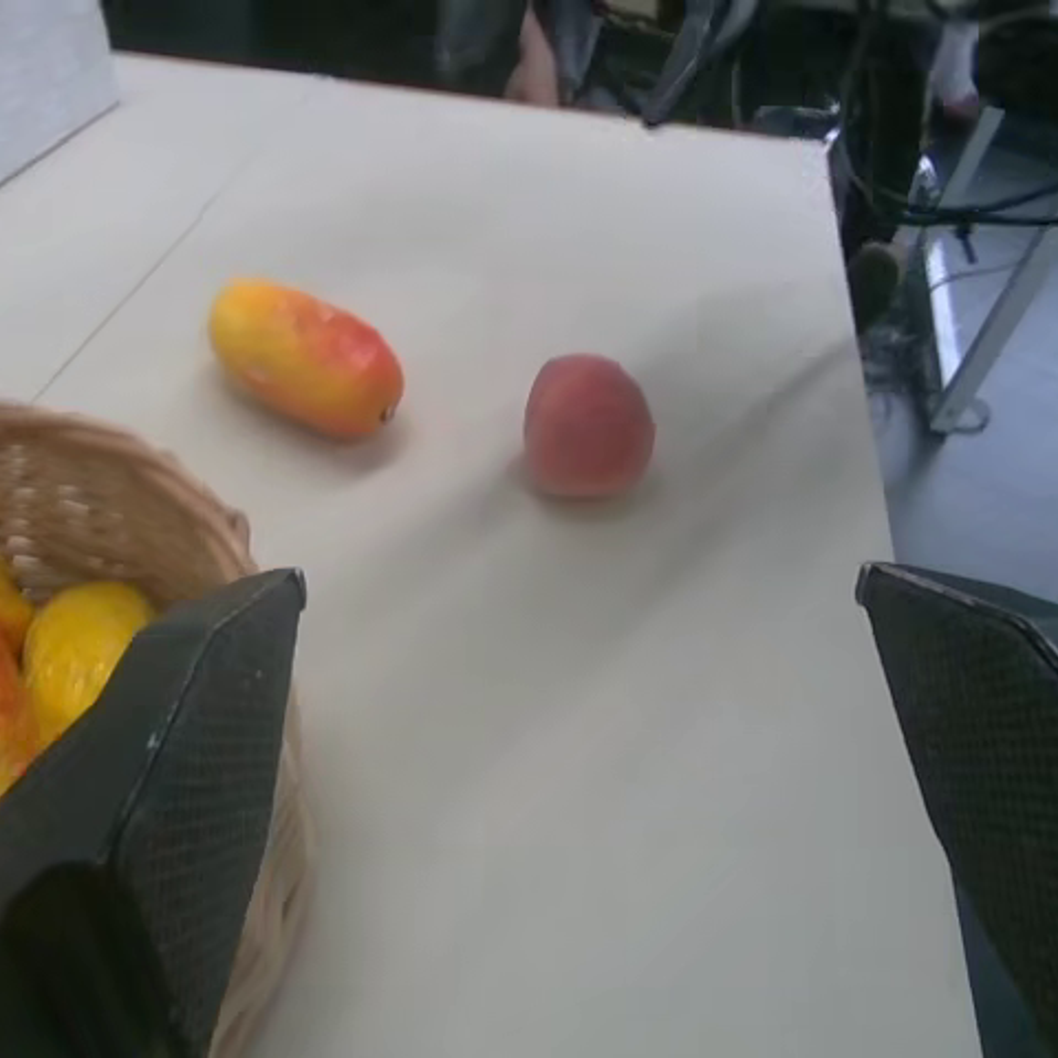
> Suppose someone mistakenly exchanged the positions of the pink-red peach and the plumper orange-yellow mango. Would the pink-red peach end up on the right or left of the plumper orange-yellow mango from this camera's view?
left
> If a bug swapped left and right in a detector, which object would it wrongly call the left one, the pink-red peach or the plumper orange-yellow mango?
the pink-red peach
